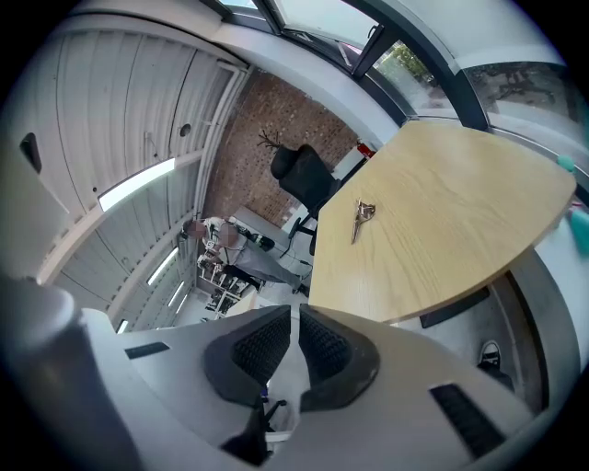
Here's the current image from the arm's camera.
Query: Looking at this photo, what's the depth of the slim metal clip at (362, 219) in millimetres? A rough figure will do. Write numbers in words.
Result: Three hundred seventy-seven millimetres.
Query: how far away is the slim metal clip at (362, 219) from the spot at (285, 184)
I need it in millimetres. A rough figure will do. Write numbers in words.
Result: One thousand seventy-four millimetres.
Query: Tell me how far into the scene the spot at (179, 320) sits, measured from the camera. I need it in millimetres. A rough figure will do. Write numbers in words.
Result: Three thousand four hundred fifty-three millimetres.
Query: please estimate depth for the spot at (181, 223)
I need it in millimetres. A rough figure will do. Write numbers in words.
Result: Three thousand one hundred sixty-four millimetres.
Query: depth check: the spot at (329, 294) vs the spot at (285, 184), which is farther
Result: The spot at (285, 184).
